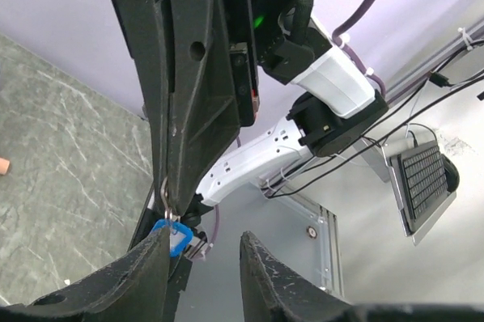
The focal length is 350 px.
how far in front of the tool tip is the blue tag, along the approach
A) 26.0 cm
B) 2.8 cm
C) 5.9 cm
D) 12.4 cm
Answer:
B
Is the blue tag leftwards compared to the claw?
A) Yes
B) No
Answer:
A
